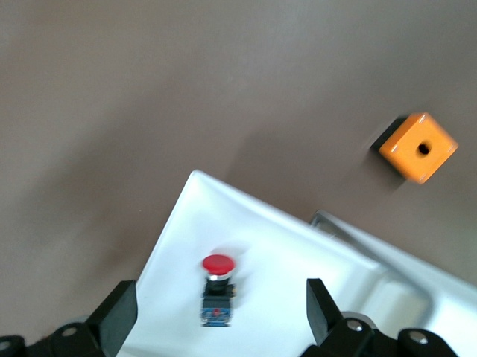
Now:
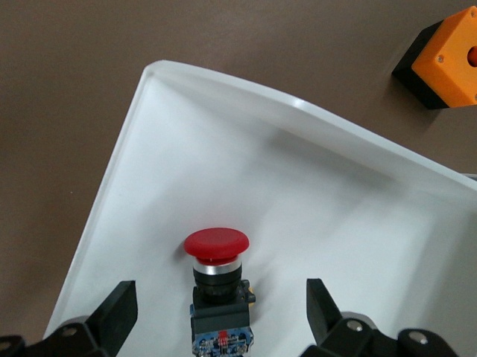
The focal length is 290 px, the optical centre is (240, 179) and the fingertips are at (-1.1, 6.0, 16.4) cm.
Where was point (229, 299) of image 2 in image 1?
[222, 293]
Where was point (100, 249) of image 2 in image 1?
[161, 258]
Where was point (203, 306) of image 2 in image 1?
[208, 294]
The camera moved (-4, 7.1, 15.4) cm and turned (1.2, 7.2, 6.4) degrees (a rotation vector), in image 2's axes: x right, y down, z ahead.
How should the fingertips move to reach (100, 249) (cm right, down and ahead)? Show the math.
In image 1: (161, 258)
Lens distortion: small
Without the rotation = (161, 258) rotated by (-1.2, -7.2, -6.4) degrees = (130, 279)
Shift in x = 130 - 100 = 30 px
Pixels from centre = 130 - 240 = -110 px
Depth = (focal length * move right - pixels from centre * move ahead) / shift = (290 * (-4) - (-110) * 15.4) / 30 = (-1160 - (-1694)) / 30 = 534 / 30 = 17.8 cm
Right of the camera = (x - centre x) * depth / focal length = (100 - 240) * 17.8 / 290 = -8.6 cm
Down from the camera = (y - centre y) * depth / focal length = (249 - 179) * 17.8 / 290 = 4.3 cm
From the fingertips = (right, down, depth) - fingertips = (-8.6, 4.3, 17.8) - (-1.1, 6.0, 16.4) = (-7.5, -1.7, 1.4) cm
Between the fingers? no
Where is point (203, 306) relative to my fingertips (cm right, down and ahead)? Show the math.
In image 1: (208, 294)
Lens distortion: small, but there's too little parallax to triangulate reliably
Depth ~ 17.4 cm
Right of the camera = (x - centre x) * depth / focal length = (203 - 240) * 17.4 / 290 = -2.2 cm
Down from the camera = (y - centre y) * depth / focal length = (306 - 179) * 17.4 / 290 = 7.6 cm
From the fingertips = (right, down, depth) - fingertips = (-2.2, 7.6, 17.4) - (-1.1, 6.0, 16.4) = (-1.1, 1.6, 1.0) cm
Between the fingers? maybe
